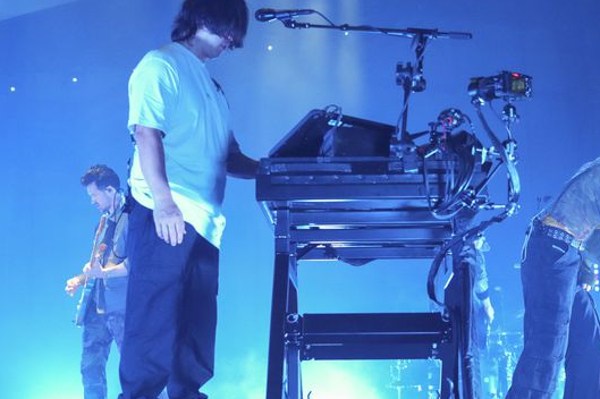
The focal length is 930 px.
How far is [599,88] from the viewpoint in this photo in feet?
26.6

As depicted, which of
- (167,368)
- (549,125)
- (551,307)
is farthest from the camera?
(549,125)

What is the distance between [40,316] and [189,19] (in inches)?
248

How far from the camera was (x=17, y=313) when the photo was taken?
8678 millimetres

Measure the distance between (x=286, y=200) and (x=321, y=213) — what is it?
0.27 metres

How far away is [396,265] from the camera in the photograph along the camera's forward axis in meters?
8.41

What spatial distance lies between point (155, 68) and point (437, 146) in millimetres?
845

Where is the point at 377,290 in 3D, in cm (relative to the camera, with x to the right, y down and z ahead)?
(70, 83, 841)

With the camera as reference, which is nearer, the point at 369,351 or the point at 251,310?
the point at 369,351

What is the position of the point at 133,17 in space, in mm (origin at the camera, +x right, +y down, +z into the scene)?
(-1589, -1736, 8919)

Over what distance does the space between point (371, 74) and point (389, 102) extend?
0.31m

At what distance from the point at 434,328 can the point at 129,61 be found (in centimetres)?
669

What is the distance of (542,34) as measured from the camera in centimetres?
829

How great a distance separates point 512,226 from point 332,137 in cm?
568

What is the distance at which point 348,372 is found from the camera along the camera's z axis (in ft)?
26.4

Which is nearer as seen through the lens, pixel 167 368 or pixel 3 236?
pixel 167 368

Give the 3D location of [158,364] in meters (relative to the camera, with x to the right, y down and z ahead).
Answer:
(-0.39, 0.46, 2.57)

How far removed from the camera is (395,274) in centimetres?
838

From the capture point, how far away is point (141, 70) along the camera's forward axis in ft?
8.92

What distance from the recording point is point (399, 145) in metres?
2.65

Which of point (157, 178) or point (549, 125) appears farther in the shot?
point (549, 125)

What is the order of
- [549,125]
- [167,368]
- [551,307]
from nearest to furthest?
[167,368] < [551,307] < [549,125]

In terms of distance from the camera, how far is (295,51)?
8.71 metres
